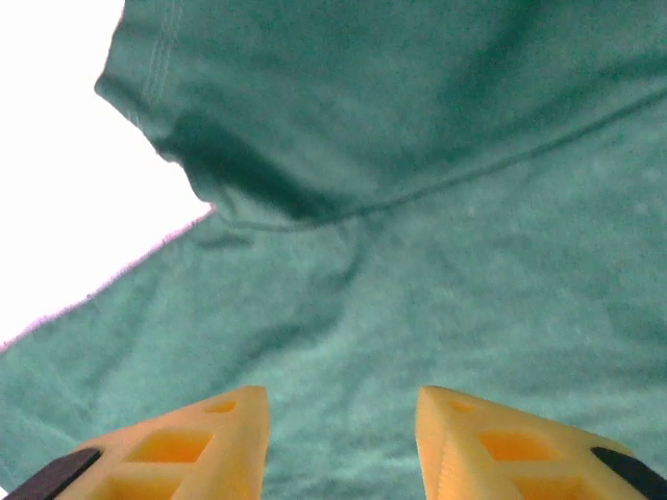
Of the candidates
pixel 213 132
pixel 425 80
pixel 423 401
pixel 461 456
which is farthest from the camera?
pixel 213 132

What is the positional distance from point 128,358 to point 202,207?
0.11 m

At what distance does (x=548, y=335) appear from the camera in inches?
5.33

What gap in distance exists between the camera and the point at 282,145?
14.6cm

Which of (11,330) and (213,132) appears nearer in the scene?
(213,132)

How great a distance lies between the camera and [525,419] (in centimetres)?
7.2

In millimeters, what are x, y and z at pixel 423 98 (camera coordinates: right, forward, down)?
(27, 123, -47)

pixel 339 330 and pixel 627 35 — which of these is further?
pixel 339 330

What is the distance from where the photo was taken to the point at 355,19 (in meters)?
0.12

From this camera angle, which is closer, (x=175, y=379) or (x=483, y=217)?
(x=483, y=217)

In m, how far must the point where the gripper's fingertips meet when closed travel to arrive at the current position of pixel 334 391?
0.09

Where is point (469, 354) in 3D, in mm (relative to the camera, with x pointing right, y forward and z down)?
(49, 149, 37)

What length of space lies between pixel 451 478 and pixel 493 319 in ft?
0.27

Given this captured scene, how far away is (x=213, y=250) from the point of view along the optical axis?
6.91 inches

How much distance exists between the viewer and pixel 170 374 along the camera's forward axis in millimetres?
218

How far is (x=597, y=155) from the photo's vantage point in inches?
4.42

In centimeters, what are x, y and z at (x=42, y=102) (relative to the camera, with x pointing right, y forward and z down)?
(-13.3, 18.3, -6.9)

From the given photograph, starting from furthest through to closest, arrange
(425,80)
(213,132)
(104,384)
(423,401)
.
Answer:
(104,384), (213,132), (425,80), (423,401)

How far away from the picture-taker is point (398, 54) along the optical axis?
0.399ft

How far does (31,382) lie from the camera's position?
278 millimetres

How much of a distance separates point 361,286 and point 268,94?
7.7 centimetres

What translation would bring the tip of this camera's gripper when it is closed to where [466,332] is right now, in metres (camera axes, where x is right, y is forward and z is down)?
(0.046, 0.053, -0.006)

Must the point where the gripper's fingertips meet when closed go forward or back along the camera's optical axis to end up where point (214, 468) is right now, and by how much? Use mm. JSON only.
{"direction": "back", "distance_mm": 34}

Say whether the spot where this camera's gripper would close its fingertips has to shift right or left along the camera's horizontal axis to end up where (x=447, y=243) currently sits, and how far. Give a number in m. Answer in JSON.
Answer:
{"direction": "right", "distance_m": 0.036}

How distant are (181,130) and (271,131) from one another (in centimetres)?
4.0

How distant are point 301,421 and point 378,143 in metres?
0.13
